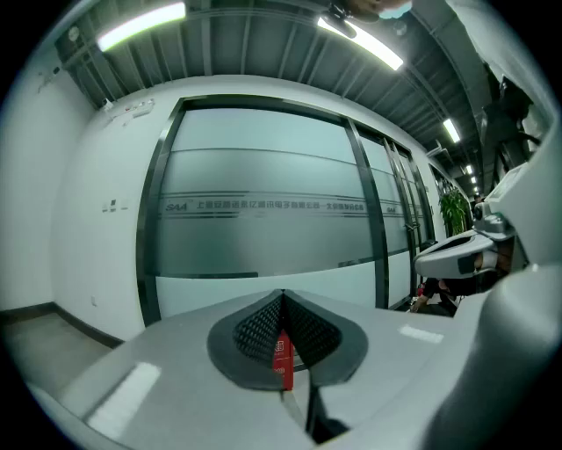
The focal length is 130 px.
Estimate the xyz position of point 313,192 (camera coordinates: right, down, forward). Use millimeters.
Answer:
(277, -263, 1084)

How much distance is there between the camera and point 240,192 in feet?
3.119

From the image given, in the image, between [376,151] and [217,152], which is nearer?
[217,152]

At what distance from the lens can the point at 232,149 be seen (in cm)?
98.4

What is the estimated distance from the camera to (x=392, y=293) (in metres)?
1.110

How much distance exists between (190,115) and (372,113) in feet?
8.412

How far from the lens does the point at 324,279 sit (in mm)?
996

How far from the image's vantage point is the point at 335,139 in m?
1.251

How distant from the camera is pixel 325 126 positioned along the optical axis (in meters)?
1.257

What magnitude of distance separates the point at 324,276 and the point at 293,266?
11.00 inches

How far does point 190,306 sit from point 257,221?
797mm

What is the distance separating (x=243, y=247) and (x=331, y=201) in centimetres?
81.9

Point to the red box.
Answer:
(284,357)

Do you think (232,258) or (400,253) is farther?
(400,253)

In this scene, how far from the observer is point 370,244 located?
115.3 cm

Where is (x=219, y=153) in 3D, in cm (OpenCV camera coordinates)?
(-50.2, -58.1, 95.7)

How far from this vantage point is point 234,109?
1.053 meters
